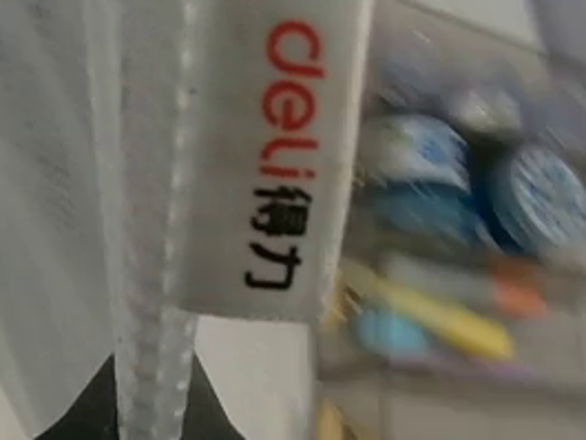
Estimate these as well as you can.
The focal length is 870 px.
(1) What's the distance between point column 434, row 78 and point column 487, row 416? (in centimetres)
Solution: About 20.8 centimetres.
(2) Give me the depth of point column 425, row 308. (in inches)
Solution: About 19.9 inches.
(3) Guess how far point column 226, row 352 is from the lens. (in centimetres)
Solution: About 48.0 centimetres.
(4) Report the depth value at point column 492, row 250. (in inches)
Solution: About 20.5 inches.
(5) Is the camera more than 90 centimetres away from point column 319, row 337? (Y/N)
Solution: N.
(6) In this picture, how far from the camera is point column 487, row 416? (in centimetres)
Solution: About 53.0 centimetres.
